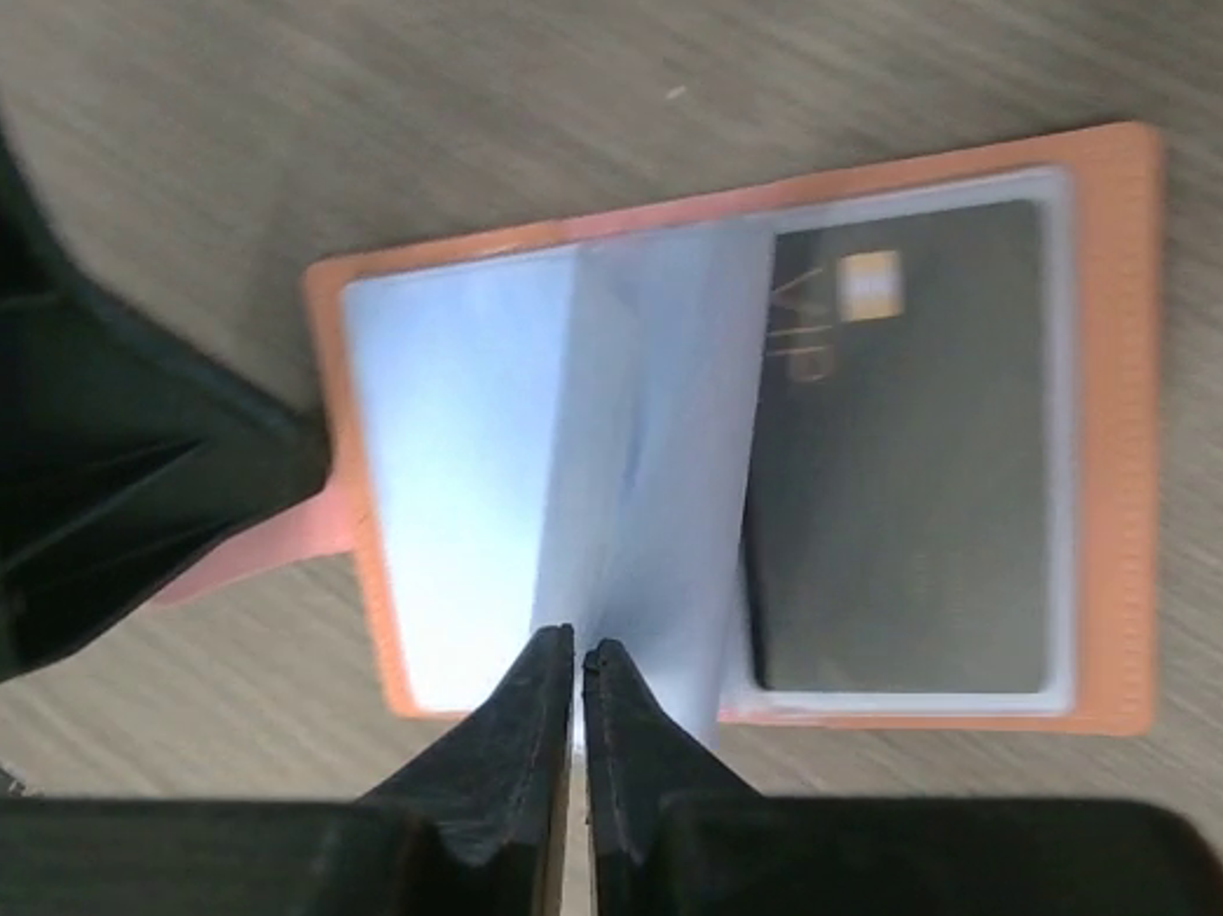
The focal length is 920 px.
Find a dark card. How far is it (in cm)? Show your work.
Location: (898, 532)
Edges: (898, 219), (898, 692)
Apparent span = 692 - 219 = 473 px
Actual span ≈ 8.9 cm
Distance from the camera = focal length * actual span / apparent span = 920 * 8.9 / 473 = 17.3 cm
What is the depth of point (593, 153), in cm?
17.2
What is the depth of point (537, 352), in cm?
18.1
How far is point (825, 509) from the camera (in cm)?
17.4
